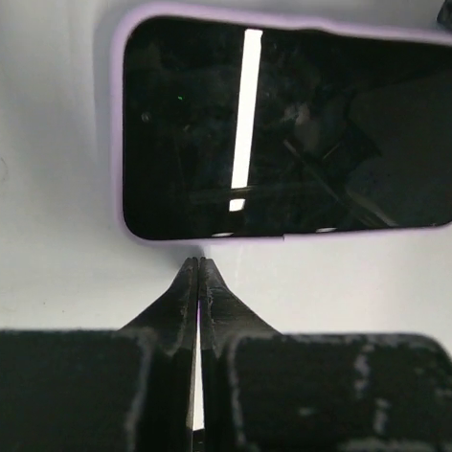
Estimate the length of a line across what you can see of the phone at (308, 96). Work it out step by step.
Real size ≈ 7.5 cm
Endpoints: (308, 17), (308, 234)
Size in the image = 234 - 17 = 217 px
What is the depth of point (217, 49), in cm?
10.7
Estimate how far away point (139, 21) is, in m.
0.105
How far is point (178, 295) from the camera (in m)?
0.106
